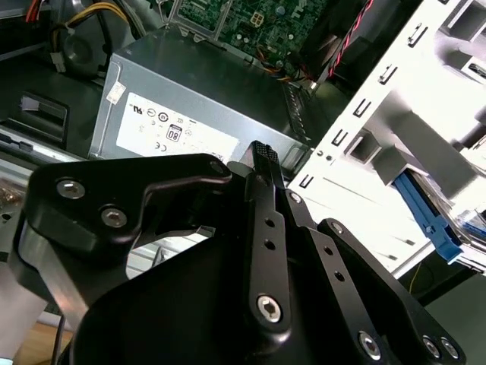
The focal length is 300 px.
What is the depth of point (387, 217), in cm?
44.8
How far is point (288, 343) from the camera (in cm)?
6.7
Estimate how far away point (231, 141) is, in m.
0.208
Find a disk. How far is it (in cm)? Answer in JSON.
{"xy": [427, 219], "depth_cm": 29.5}
